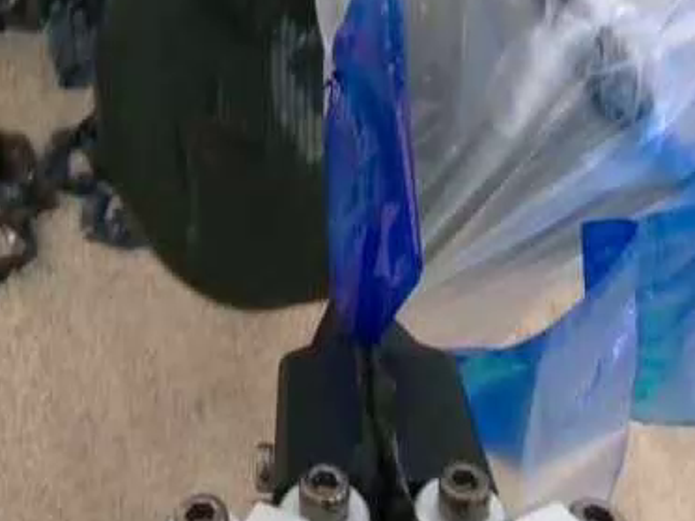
Please report the distance between the lens and point (111, 514). 39.5 cm
point (651, 449) further from lens than point (109, 322)
True or false? True
What is the distance between the camera and point (27, 305)? 42.3 cm
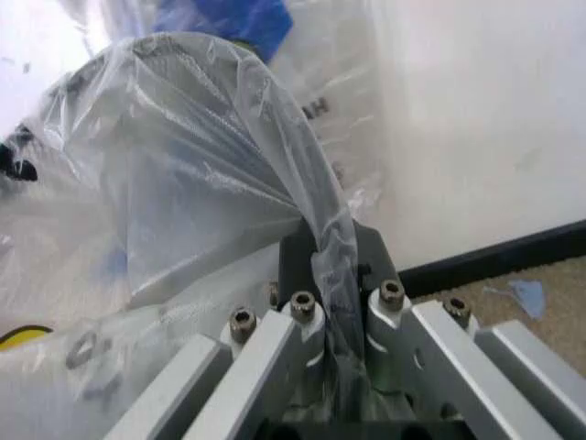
Please report the distance between the lens and point (438, 396). 7.1 cm
point (256, 218) further from lens than point (468, 240)
True or false? False
What is the distance between the camera and point (60, 65)? 35.1 cm
